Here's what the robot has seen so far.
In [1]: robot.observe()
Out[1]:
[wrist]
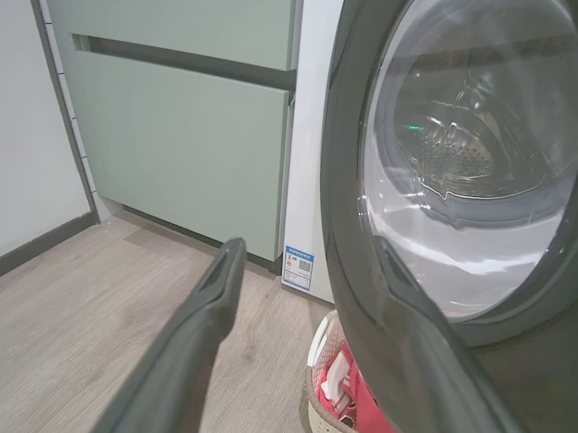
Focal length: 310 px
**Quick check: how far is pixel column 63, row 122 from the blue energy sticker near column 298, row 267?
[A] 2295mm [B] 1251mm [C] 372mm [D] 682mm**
[D]

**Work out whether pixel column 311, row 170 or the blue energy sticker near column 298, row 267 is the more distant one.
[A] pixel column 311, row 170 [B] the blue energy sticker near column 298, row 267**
[B]

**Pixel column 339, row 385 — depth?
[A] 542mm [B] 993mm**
[A]

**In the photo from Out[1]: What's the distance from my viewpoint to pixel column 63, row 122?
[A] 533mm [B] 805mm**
[B]

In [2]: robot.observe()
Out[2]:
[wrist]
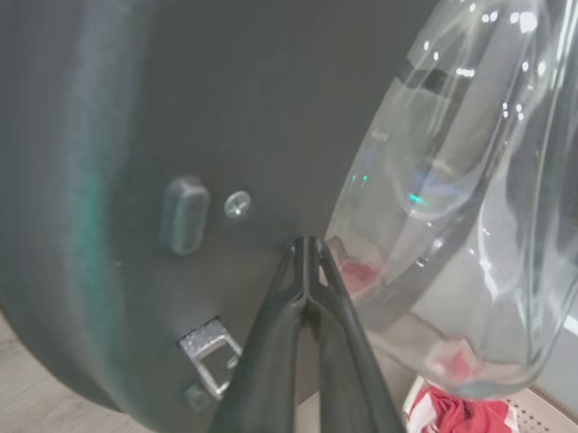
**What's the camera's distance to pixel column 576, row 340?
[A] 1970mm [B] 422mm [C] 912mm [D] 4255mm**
[B]

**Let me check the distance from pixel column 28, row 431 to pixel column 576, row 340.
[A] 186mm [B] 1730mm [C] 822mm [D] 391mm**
[C]

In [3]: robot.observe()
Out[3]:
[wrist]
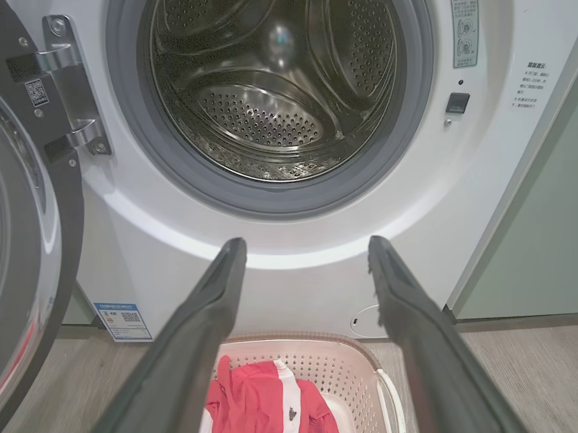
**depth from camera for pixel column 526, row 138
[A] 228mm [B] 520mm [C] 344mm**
[C]

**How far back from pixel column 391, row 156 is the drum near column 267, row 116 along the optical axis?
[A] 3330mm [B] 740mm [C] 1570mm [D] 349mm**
[D]

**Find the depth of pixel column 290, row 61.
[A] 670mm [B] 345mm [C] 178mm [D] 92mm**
[A]

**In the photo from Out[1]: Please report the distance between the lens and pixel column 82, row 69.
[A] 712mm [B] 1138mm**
[A]

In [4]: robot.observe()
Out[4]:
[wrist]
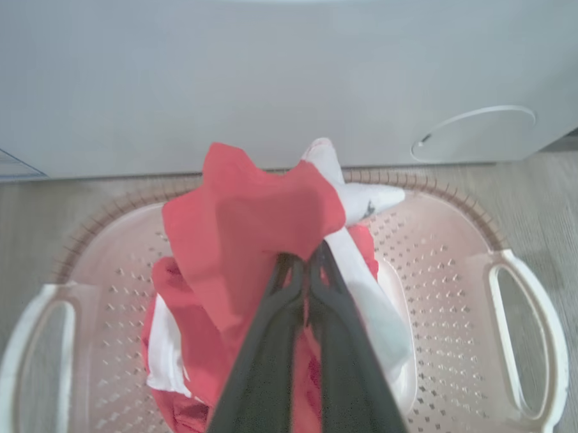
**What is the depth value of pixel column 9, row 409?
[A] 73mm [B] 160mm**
[B]

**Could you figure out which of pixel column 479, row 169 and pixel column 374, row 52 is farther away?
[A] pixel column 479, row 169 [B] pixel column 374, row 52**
[A]

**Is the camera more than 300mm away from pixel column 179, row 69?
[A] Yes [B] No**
[B]

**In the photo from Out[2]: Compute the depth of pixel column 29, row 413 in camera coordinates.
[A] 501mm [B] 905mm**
[A]

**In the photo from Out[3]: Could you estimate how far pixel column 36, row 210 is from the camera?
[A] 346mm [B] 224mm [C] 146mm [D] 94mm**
[B]

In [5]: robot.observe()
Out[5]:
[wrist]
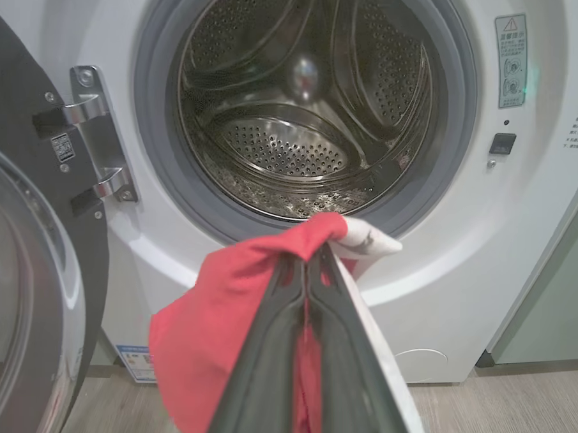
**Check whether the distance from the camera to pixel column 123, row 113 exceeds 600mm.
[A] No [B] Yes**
[A]

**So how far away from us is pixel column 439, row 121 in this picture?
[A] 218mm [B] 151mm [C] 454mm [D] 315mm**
[D]

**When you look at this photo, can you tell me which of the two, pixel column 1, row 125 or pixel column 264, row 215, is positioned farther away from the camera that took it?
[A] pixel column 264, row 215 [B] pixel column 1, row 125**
[A]

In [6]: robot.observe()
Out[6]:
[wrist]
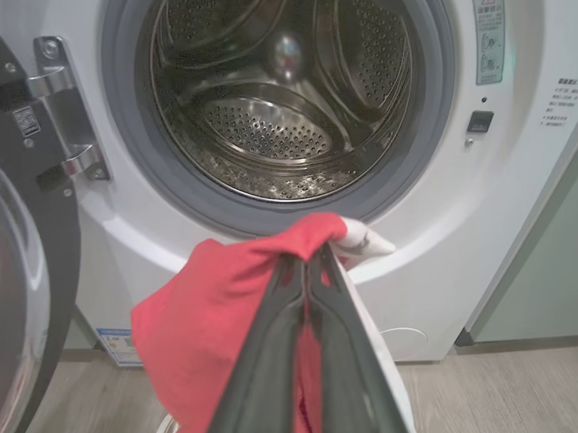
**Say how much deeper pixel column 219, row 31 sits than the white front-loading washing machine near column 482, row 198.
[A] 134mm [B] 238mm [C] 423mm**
[B]

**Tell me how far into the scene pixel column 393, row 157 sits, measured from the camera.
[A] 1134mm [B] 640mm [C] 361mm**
[C]

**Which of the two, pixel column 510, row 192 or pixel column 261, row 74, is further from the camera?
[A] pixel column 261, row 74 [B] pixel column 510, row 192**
[A]

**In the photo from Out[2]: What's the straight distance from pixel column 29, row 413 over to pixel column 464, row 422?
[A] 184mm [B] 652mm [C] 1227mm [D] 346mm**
[B]

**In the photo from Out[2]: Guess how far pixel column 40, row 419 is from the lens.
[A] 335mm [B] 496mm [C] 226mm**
[B]

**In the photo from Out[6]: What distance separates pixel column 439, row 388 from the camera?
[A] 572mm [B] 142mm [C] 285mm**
[A]

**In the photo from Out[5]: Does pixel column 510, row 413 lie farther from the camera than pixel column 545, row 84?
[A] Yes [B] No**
[A]

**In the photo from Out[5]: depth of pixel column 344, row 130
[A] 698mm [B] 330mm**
[A]

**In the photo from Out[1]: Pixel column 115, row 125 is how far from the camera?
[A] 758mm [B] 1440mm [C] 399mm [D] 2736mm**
[A]

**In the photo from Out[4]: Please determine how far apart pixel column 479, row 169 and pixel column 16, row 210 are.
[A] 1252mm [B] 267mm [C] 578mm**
[C]

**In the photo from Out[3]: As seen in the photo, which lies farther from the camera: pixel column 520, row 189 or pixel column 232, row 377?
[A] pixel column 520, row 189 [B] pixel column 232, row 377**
[B]

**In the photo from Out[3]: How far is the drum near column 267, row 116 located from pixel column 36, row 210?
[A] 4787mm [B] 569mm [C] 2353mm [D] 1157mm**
[B]

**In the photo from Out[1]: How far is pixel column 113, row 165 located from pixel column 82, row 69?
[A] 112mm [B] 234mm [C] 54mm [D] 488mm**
[B]

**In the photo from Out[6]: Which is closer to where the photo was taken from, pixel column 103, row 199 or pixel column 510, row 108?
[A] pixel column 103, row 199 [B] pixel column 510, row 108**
[B]

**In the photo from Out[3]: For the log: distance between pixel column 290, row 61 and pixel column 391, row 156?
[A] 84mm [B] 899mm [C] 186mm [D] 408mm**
[D]

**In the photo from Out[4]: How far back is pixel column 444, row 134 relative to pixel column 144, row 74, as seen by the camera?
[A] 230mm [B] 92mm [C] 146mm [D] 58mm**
[B]

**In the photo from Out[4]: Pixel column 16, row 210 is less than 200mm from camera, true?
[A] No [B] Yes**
[A]

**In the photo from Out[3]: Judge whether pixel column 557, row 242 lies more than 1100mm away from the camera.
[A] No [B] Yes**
[A]

